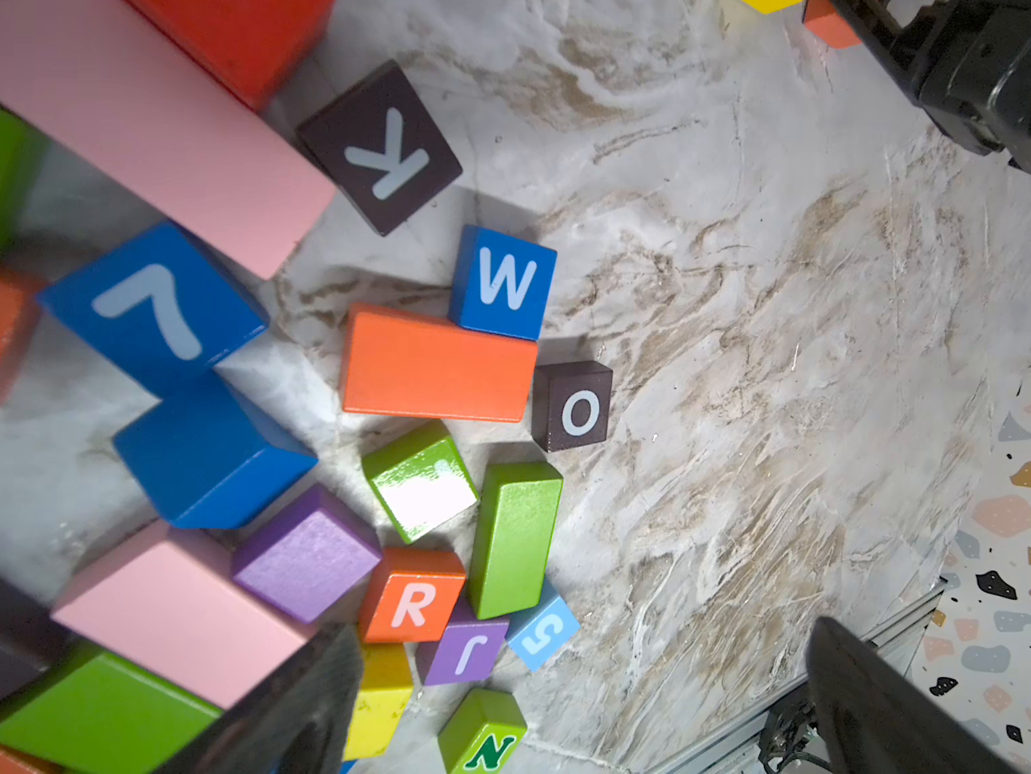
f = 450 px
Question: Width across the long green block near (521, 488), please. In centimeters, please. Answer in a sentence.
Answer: The span of the long green block near (521, 488) from edge to edge is 3.2 centimeters.

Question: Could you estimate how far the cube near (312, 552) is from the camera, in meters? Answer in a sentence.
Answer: The distance between the lens and the cube near (312, 552) is 0.141 meters.

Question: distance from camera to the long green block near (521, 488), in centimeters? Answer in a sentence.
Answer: In this image, the depth of the long green block near (521, 488) is roughly 17.6 centimeters.

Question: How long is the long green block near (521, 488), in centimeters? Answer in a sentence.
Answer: Tip to tip, the long green block near (521, 488) measures about 6.2 centimeters.

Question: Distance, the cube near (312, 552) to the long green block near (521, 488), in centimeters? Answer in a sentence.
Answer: The long green block near (521, 488) lies at a distance from the cube near (312, 552) of about 7.1 centimeters.

